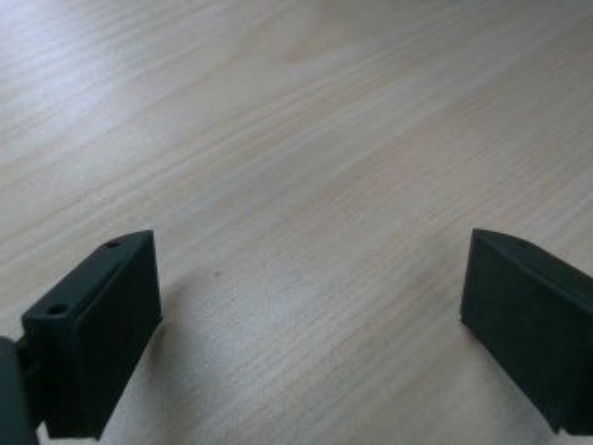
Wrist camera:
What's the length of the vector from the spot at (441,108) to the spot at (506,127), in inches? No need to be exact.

1 in

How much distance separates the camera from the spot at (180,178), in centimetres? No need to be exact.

13 cm

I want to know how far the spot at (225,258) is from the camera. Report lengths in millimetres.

115 mm

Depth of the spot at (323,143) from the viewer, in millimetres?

137 mm

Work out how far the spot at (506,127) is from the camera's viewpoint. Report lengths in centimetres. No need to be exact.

14 cm

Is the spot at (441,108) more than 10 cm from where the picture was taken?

yes

